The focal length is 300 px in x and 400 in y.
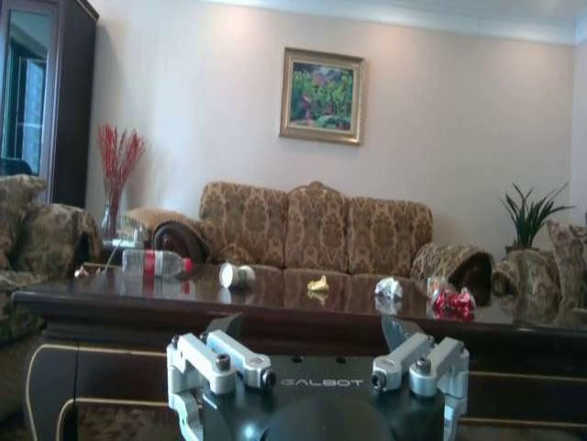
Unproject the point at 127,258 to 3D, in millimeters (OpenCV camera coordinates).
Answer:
(-540, 88, 937)

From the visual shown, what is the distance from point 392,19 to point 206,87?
191.0cm

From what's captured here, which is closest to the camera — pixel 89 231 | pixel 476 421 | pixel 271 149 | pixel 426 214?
pixel 476 421

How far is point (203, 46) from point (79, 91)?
1131 millimetres

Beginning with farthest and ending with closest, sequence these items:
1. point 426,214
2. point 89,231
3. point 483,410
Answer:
point 426,214, point 89,231, point 483,410

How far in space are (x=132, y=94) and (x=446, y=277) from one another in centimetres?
295.9

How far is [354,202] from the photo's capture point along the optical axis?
263.6 centimetres

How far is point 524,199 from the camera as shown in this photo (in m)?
2.733

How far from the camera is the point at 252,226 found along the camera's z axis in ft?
8.222

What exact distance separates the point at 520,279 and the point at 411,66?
1901 mm

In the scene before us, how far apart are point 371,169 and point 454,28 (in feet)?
4.559

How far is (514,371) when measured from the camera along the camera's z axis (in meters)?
0.775

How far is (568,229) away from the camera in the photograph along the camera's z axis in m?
1.658

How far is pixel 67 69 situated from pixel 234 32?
56.86 inches

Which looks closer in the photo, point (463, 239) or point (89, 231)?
point (89, 231)

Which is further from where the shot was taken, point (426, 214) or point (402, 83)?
point (402, 83)

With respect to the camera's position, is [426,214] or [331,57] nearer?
[426,214]

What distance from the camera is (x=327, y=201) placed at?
8.598 feet

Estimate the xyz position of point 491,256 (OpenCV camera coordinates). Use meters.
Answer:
(1.253, 0.171, 1.923)

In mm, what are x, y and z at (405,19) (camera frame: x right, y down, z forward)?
(1083, -1523, 2990)

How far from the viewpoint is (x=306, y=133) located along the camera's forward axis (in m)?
2.894

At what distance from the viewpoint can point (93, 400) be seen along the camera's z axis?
709mm

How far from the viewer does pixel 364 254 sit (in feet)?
8.248
